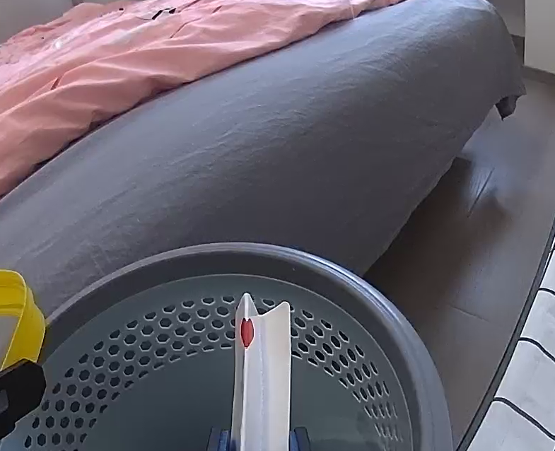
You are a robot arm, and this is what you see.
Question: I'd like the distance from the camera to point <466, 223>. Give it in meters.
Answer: 1.007m

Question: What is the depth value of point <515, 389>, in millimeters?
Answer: 178mm

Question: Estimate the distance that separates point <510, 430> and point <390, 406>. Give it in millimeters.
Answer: 69mm

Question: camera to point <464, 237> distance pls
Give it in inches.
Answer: 38.3in

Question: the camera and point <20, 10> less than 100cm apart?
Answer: nope

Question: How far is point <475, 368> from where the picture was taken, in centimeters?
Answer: 71.0cm

